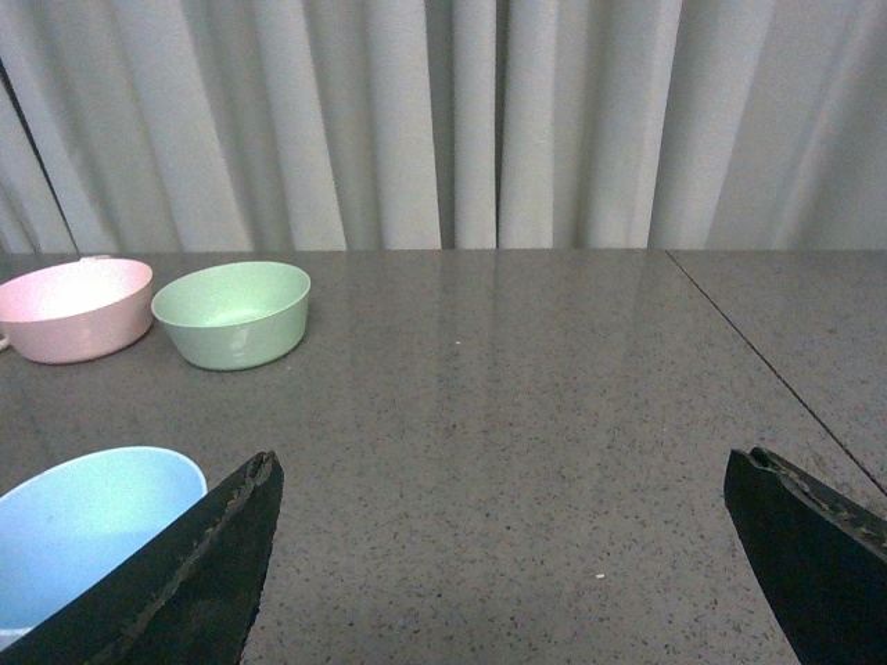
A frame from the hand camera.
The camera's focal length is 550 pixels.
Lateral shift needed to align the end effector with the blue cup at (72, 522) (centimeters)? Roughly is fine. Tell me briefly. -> Roughly 15 cm to the left.
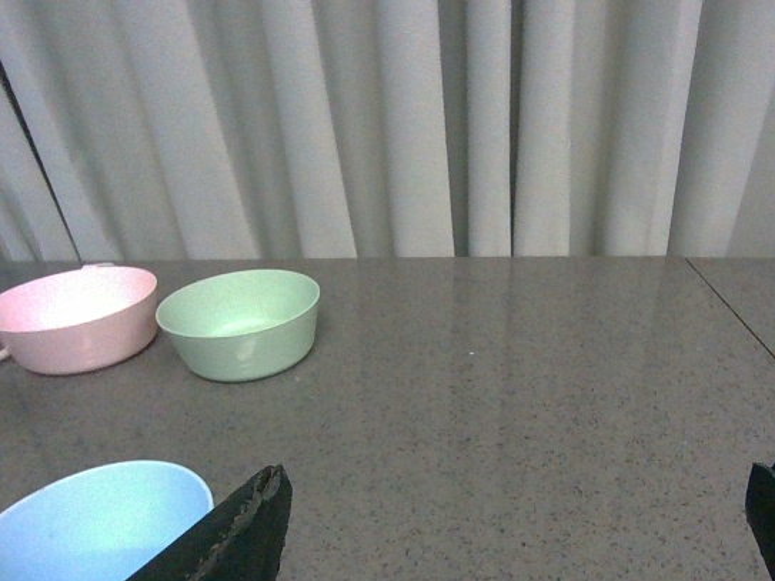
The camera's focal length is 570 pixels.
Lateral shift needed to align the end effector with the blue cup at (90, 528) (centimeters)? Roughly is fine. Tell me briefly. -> Roughly 15 cm to the left.
